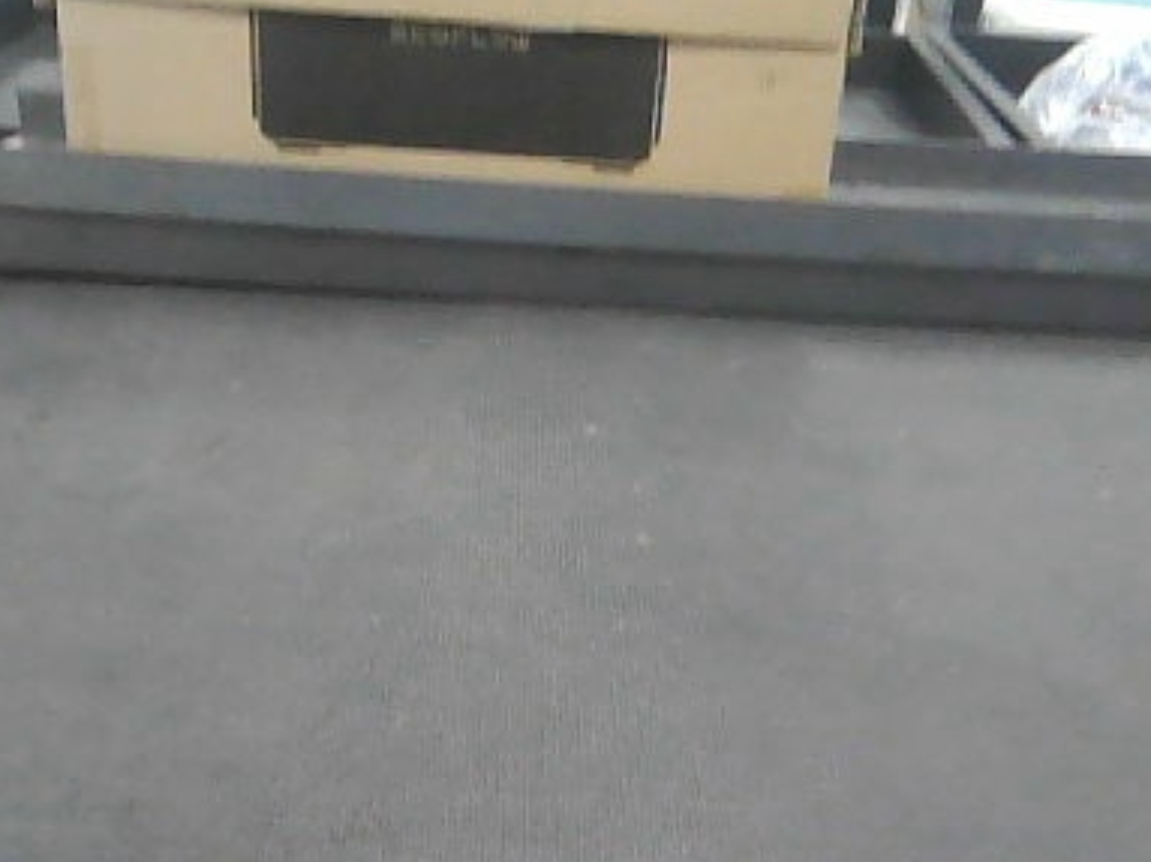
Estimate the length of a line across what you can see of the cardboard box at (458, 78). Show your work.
Actual span ≈ 46.1 cm
Endpoints: (64, 78), (839, 78)
Span in the image = 839 - 64 = 775 px
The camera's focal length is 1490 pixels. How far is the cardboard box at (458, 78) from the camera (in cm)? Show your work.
Depth = focal length · actual span / span in the image = 1490 · 46.1 / 775 = 88.6 cm
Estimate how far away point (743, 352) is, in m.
0.898
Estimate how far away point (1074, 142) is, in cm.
158.5
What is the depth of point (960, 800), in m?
0.557
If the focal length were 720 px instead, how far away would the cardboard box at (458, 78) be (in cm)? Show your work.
Depth = focal length · actual span / span in the image = 720 · 46.1 / 775 = 42.8 cm
